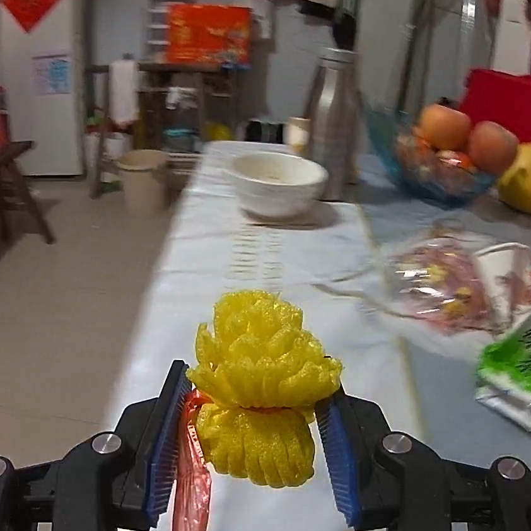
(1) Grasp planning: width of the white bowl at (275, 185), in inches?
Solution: roughly 4.1 in
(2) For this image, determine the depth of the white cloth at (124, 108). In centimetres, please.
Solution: The depth is 185.6 cm.
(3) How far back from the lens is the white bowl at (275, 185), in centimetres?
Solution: 41.4 cm from the camera.
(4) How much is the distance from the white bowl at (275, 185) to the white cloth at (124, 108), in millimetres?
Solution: Just about 1781 mm.
